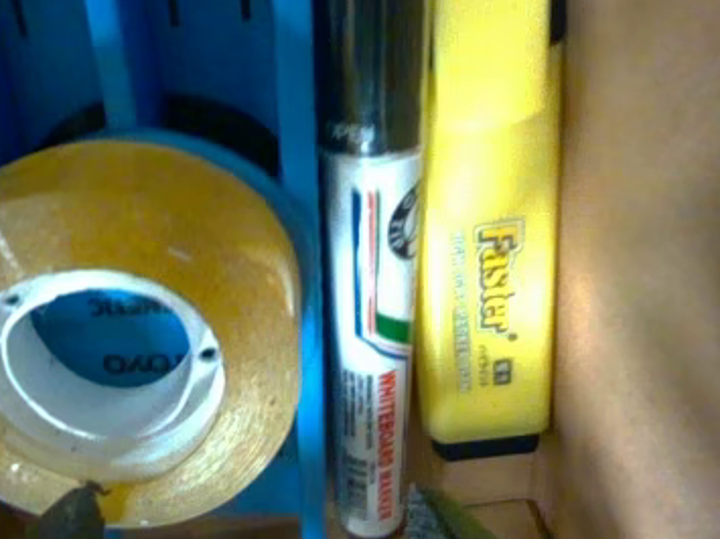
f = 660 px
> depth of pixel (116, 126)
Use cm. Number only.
8.7
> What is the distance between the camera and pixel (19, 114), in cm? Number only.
9.3
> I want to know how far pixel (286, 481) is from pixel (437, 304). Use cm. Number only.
5.0
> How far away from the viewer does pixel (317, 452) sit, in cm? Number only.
12.7
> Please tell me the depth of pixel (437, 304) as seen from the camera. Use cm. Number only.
12.4
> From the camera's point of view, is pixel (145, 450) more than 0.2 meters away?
No
